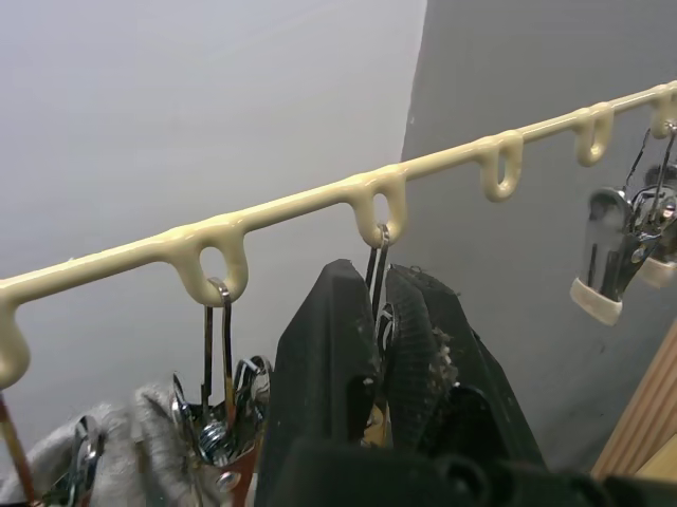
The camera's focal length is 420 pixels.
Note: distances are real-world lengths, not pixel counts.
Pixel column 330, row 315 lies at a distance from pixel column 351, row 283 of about 1.2 centimeters.
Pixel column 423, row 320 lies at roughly 7.5 centimeters from the camera.
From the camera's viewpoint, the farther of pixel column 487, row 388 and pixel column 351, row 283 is pixel column 351, row 283.
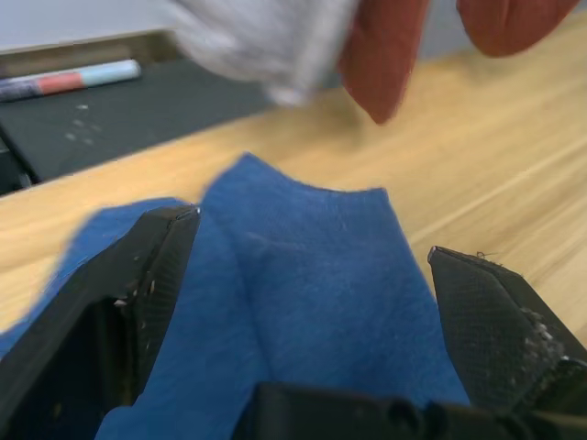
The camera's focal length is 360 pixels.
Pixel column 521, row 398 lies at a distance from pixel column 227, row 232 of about 12.6 centimeters.
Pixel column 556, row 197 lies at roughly 19.9 centimeters from the camera.
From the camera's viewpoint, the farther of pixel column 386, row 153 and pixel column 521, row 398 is pixel column 386, row 153.
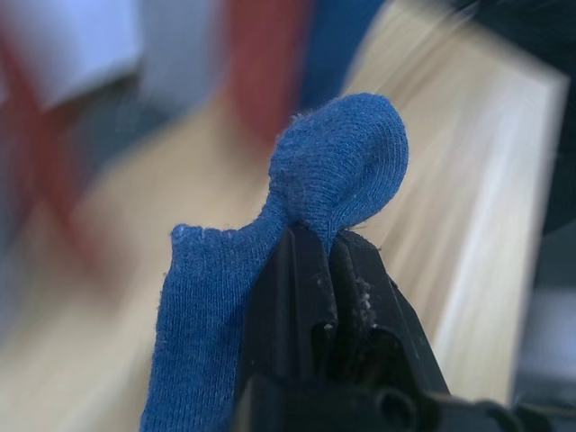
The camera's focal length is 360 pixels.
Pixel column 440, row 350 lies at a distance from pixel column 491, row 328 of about 3.6 centimeters.
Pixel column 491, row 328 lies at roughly 20.0 centimeters from the camera.
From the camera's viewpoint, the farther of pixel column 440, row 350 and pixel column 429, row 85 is pixel column 429, row 85.
